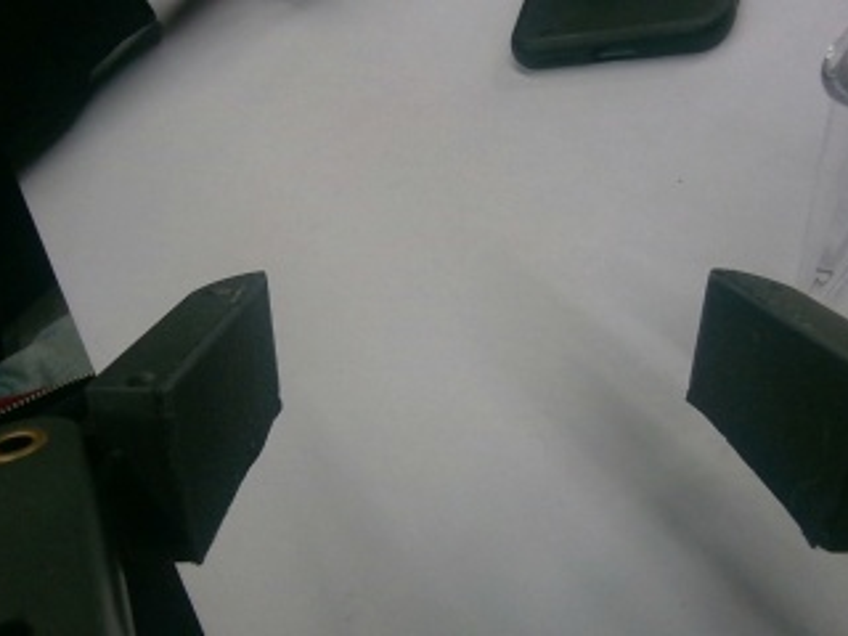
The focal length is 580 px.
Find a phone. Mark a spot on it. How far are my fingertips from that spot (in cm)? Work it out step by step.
Where the fingertips would meet: at (489, 351), depth ≈ 11.2 cm
Phone: at (571, 33), depth ≈ 20.5 cm
Forward = object depth - fingertip depth = 20.5 - 11.2 = 9.3 cm
Right of the fingertips ≈ 3.6 cm
Down from the fingertips ≈ -10.8 cm
Straight-line distance = √(forward² + right² + down²) = √(9.3² + 3.6² + (-10.8)²) = 14.7 cm
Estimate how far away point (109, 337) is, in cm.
23.8
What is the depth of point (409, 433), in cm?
16.4
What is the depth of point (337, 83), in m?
0.264
